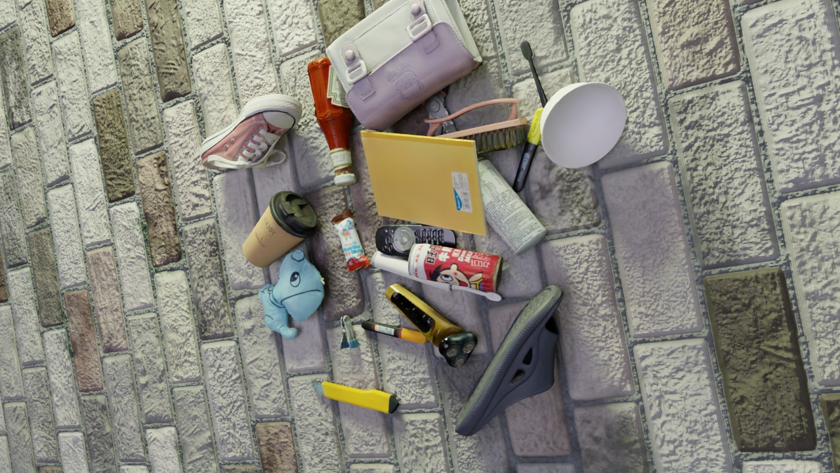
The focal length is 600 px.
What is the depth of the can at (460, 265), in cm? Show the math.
Edges: (407, 258), (500, 274)
Real size across the view ≈ 13.8 cm
Size in pixels = √((500 − 407)² + (274 − 258)²) = 94 px
Distance = focal length × real size / size in pixels = 600 × 13.8 / 94 = 88.1 cm
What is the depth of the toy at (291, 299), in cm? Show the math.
Edges: (314, 265), (267, 327)
Real size across the view ≈ 13.4 cm
Size in pixels = √((314 − 267)² + (327 − 265)²) = 78 px
Distance = focal length × real size / size in pixels = 600 × 13.4 / 78 = 103.1 cm
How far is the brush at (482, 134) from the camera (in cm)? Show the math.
Edges: (428, 136), (524, 118)
Real size across the view ≈ 14.0 cm
Size in pixels = √((524 − 428)² + (136 − 118)²) = 98 px
Distance = focal length × real size / size in pixels = 600 × 14.0 / 98 = 85.7 cm
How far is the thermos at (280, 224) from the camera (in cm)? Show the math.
Edges: (301, 196), (258, 267)
Real size across the view ≈ 14.1 cm
Size in pixels = √((301 − 258)² + (267 − 196)²) = 83 px
Distance = focal length × real size / size in pixels = 600 × 14.1 / 83 = 101.9 cm
